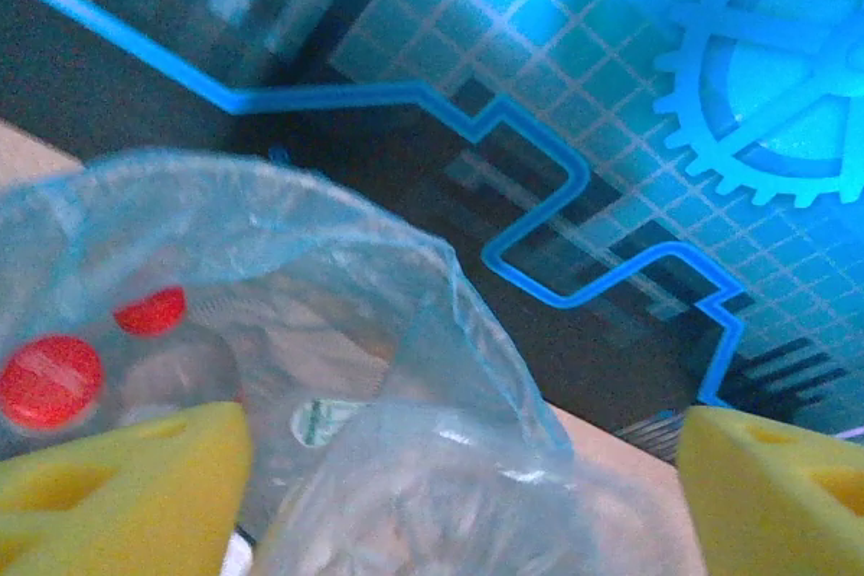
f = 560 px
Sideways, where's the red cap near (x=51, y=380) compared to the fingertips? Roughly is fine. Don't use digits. Left: fourteen centimetres
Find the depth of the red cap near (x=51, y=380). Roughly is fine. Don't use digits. Nineteen centimetres
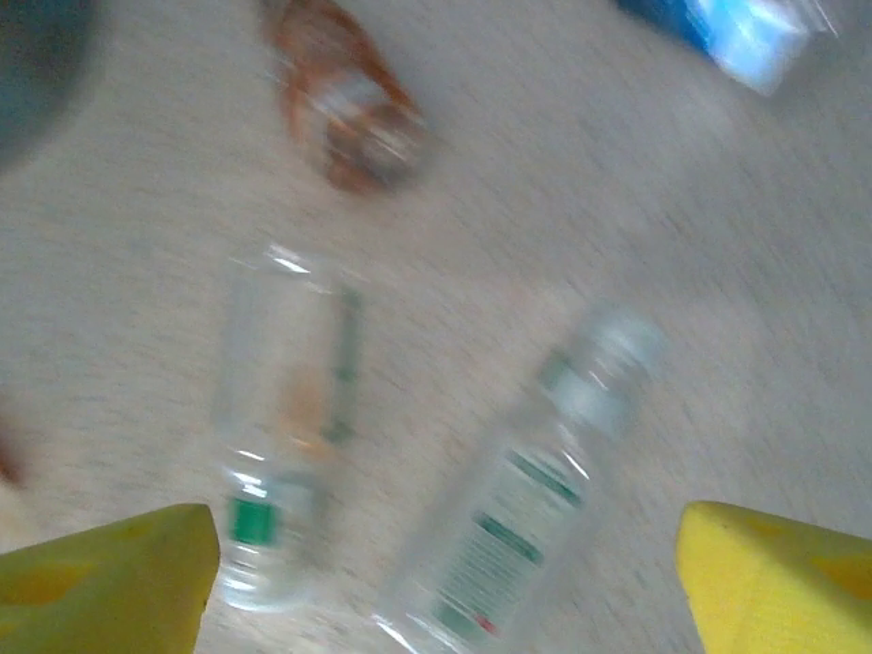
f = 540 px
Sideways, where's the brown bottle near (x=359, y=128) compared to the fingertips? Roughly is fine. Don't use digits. Left: four centimetres
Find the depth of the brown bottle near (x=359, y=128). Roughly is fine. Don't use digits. Twenty-four centimetres
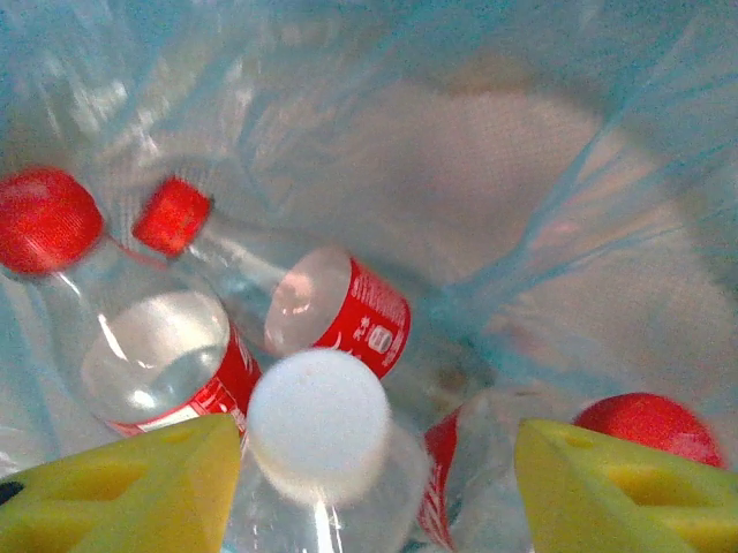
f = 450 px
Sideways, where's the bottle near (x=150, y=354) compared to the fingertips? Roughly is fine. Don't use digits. Left: eight centimetres
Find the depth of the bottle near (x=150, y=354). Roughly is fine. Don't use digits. Sixteen centimetres
